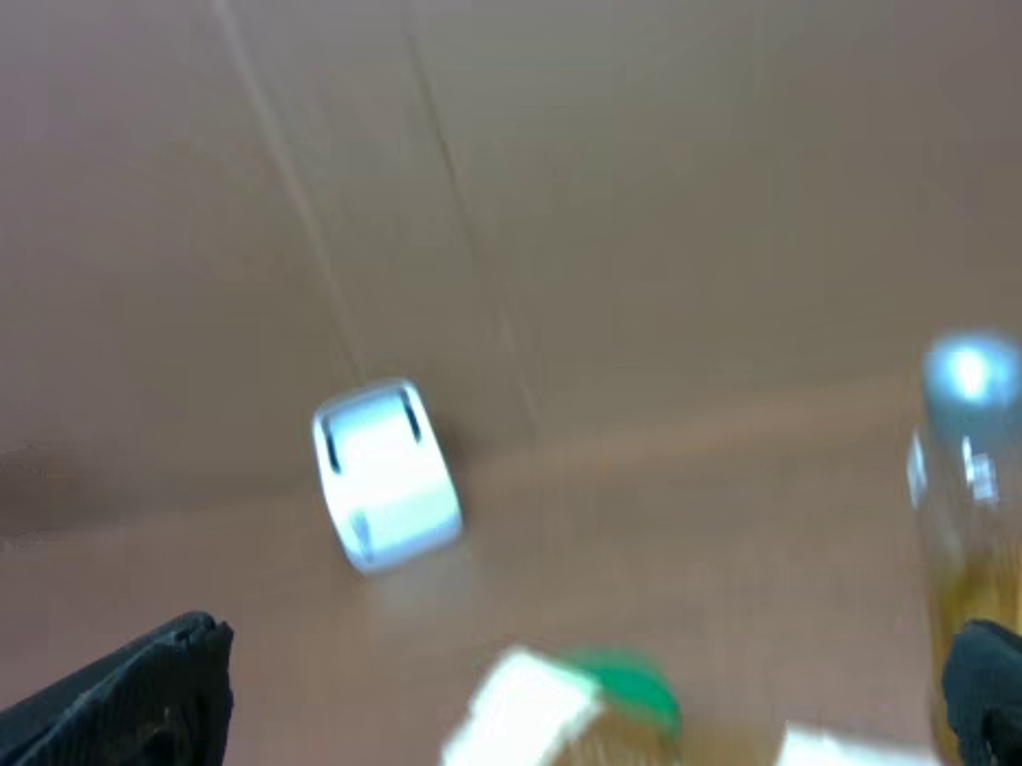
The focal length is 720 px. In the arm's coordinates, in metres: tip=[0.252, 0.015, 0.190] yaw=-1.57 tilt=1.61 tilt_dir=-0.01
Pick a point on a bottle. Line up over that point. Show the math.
Bottle: at (976, 461)
Spot straight below the gripper: below the image
Error right in the image ≈ 0.106 m
Error up in the image ≈ 0.131 m
Image right, in the arm's axes = (cos(yaw), sin(yaw)) = (cos(-1.57), sin(-1.57)) = (0.001, -1.000)
Image up, in the arm's axes = (-sin(yaw), cos(yaw)) = (1.000, 0.001)
Move = error right × image right + error up × image up = 0.106 × (0.001, -1.000) + 0.131 × (1.000, 0.001) = (0.131, -0.106) m
Target = tip + move = (0.252, 0.015) + (0.131, -0.106) = (0.383, -0.091) m
Length of the move = √(0.131² + (-0.106)²) = 0.169 m
Already lined up (within 0.02 m)? 0.169 ≥ 0.02, so no
